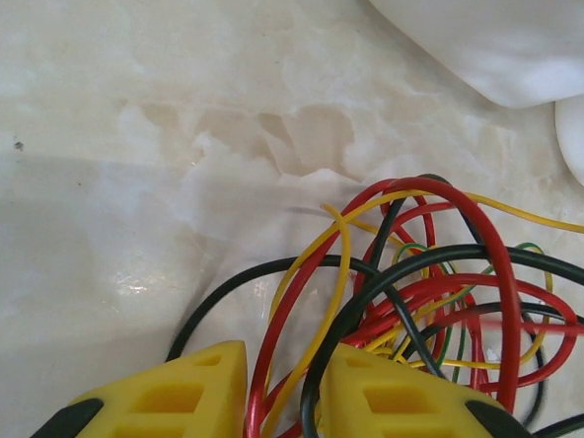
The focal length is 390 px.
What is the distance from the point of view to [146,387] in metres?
0.07

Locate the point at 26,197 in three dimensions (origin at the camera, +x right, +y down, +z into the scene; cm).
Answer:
(-6.4, -0.5, 9.1)

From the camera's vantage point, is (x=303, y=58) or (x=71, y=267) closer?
(x=71, y=267)

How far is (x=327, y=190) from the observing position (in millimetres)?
138

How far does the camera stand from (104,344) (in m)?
0.10

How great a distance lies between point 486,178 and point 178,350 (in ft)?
0.53

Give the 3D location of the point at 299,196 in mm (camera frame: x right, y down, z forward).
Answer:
(2, -7, 132)

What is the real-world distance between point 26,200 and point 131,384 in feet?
0.18

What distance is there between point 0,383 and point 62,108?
0.07 meters

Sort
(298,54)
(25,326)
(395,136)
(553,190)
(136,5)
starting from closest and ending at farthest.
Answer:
(25,326)
(136,5)
(298,54)
(395,136)
(553,190)

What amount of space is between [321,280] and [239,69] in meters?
0.07

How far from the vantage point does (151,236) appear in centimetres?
10.5

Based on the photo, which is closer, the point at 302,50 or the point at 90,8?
the point at 90,8

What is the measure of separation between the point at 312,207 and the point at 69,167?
2.93 inches

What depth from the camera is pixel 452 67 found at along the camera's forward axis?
0.557 feet

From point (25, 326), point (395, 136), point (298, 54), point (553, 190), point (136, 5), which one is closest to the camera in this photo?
point (25, 326)

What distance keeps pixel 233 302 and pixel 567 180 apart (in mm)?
219

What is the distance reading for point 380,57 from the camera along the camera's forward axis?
0.522 ft

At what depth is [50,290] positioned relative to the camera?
0.300 feet

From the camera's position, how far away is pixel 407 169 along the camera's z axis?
0.16 m

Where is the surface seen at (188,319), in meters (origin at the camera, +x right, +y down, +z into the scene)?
(-0.029, 0.028, 0.107)

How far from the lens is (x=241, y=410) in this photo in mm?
85

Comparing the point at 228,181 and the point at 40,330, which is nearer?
the point at 40,330
